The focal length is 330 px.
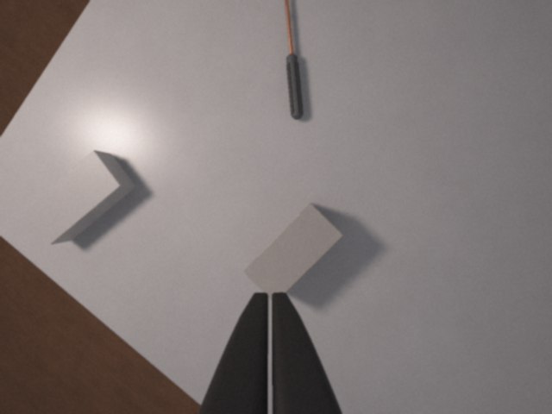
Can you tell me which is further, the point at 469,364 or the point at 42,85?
the point at 42,85

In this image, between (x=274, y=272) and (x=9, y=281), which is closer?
(x=274, y=272)

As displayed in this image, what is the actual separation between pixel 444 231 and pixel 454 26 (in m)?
0.210

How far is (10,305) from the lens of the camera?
109.7 centimetres

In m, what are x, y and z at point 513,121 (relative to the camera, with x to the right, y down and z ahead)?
(0.241, -0.087, 0.337)

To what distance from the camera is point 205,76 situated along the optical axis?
37.0cm

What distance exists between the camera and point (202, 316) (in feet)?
1.246

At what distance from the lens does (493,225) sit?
0.342 meters

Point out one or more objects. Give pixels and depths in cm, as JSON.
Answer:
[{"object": "screwdriver", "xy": [293, 73], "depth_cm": 34.7}, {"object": "block", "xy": [293, 252], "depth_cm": 32.1}]

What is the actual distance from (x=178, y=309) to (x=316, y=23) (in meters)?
0.351

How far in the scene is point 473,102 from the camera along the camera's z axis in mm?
340

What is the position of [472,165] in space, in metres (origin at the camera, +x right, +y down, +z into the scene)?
(0.202, -0.043, 0.343)

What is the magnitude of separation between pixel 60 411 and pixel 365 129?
1.324 meters

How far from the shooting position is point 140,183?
0.382 m

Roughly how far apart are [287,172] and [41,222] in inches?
10.78

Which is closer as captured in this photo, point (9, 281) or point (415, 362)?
point (415, 362)

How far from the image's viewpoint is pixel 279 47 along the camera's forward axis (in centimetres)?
36.0

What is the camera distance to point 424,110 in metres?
0.346
